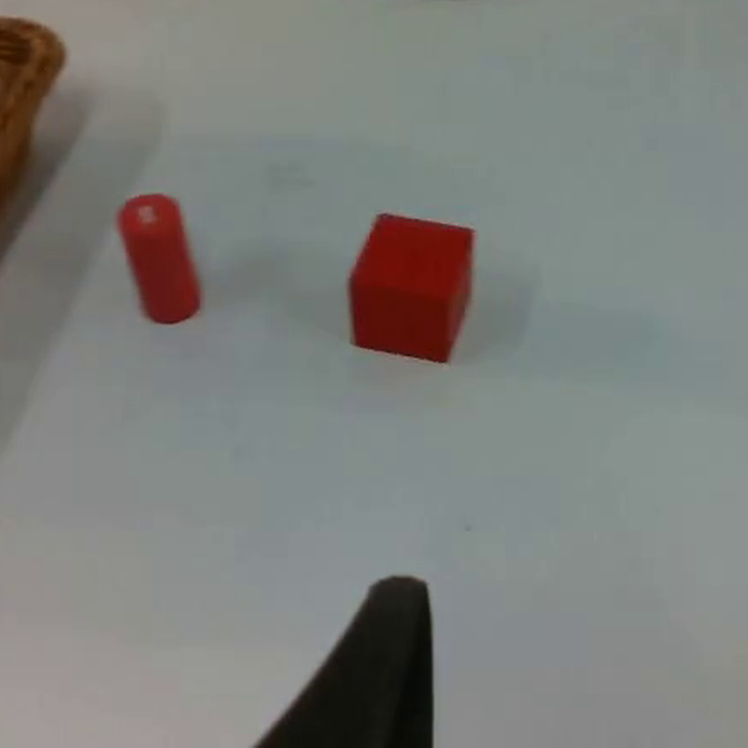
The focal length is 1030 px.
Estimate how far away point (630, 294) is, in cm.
53.5
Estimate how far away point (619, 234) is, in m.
0.565
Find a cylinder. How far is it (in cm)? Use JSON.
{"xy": [158, 260], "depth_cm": 48.7}
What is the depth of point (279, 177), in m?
0.594
